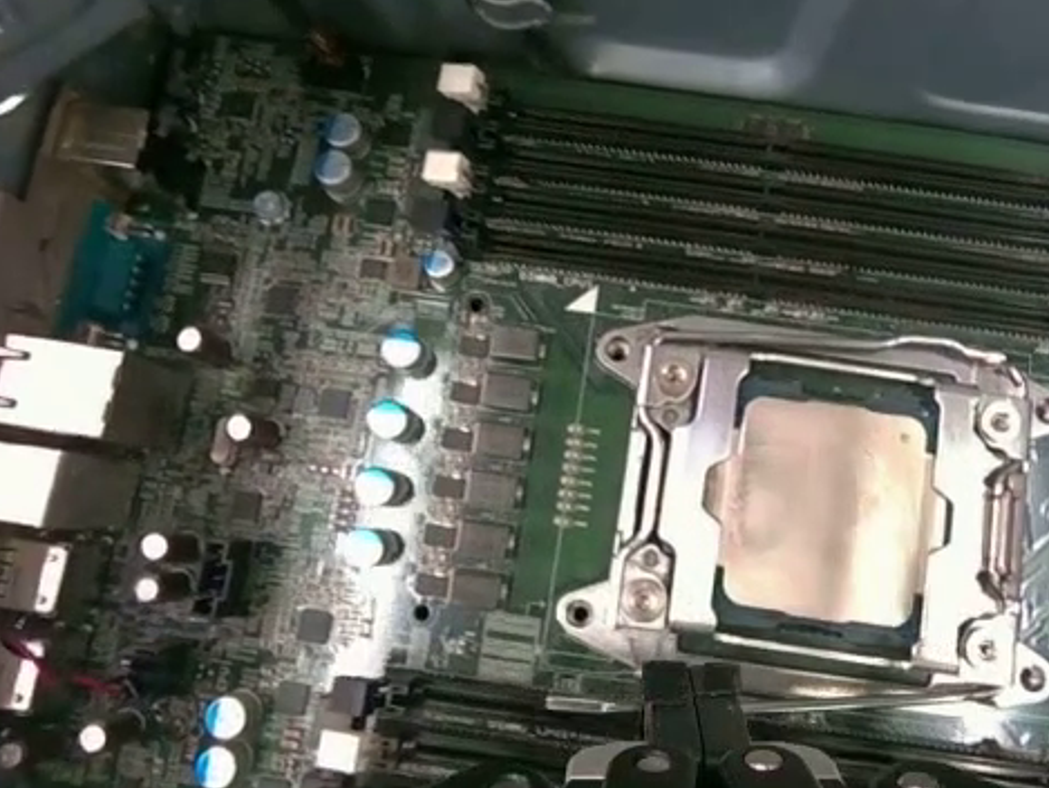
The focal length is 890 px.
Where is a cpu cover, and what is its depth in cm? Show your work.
Position in the image: (681, 464)
Edges: (623, 496), (1022, 532)
Size in the image = √((1022 - 623)² + (532 - 496)²) = 401 px
Real size ≈ 8.2 cm
Distance = focal length · real size / size in the image = 890 · 8.2 / 401 = 18.2 cm
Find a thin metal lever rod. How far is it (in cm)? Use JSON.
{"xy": [880, 704], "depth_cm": 17.8}
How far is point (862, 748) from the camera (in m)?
0.17
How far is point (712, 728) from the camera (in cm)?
12.8
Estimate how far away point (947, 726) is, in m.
0.18
